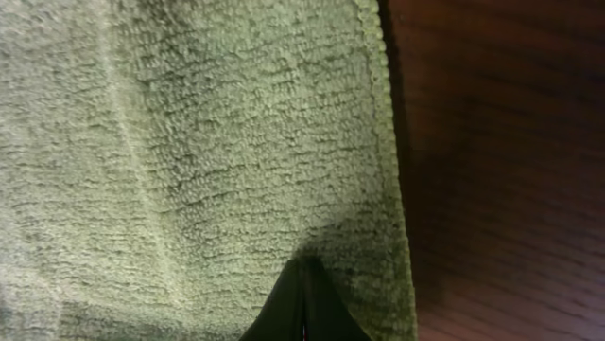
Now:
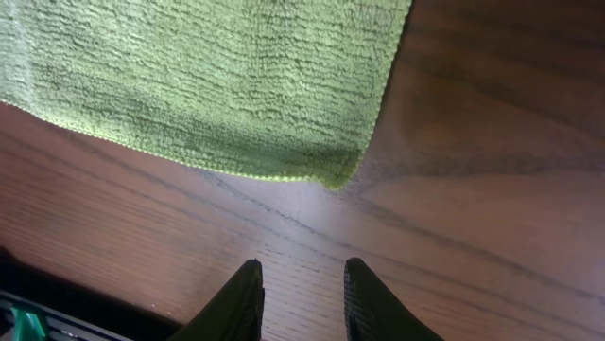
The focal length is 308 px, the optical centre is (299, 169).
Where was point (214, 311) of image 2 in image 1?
on the gripper
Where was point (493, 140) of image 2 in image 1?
out of view
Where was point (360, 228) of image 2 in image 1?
out of view
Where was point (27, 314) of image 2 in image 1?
out of view
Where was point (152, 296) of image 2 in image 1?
out of view
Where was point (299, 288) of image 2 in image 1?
out of view
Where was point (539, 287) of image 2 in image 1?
out of view
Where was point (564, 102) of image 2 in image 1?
out of view
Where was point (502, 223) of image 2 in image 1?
out of view
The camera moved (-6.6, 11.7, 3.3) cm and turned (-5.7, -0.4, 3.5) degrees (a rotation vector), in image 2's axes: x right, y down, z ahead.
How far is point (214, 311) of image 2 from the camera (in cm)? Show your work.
Match in image 1: it moves with the camera, so can't triangulate
Estimated depth ≈ 6.3 cm
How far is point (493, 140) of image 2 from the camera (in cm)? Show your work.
Match in image 1: out of view, so can't triangulate
Estimated depth ≈ 11.3 cm
